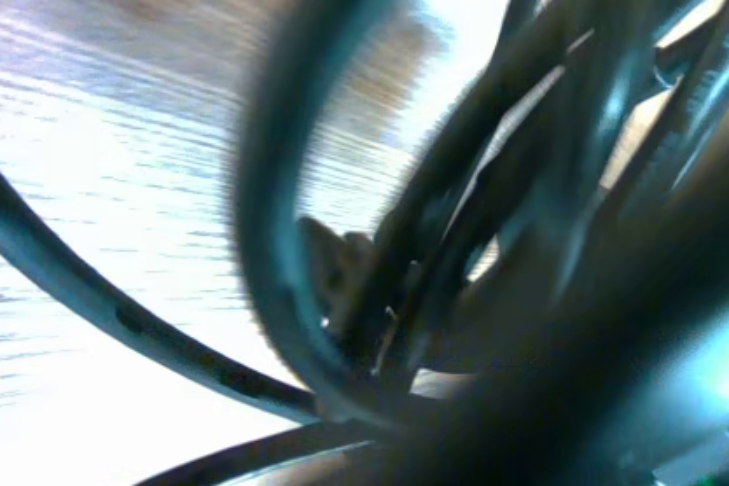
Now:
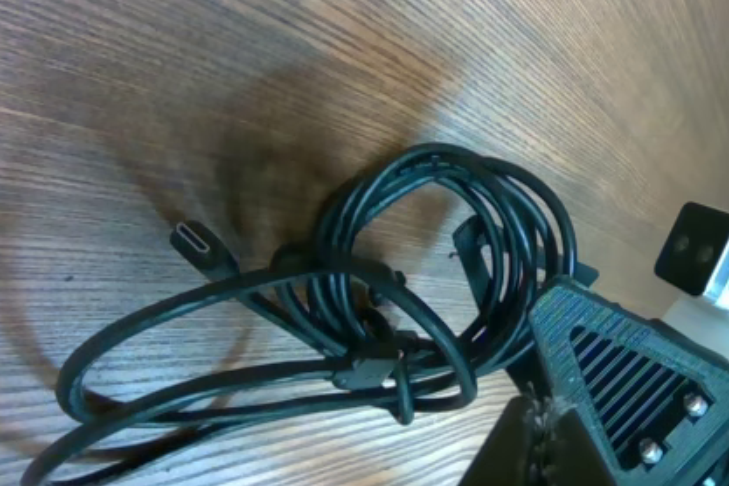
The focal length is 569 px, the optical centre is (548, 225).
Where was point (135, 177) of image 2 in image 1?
out of view
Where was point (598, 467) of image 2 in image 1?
on the gripper
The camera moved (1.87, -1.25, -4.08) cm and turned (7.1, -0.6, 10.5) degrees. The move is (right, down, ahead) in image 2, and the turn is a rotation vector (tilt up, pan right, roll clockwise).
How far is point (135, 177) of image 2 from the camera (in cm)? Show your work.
Same point in image 1: out of view, so can't triangulate
Estimated depth ≈ 16.3 cm
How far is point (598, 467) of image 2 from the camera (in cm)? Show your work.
Same point in image 1: it moves with the camera, so can't triangulate
Estimated depth ≈ 6.8 cm
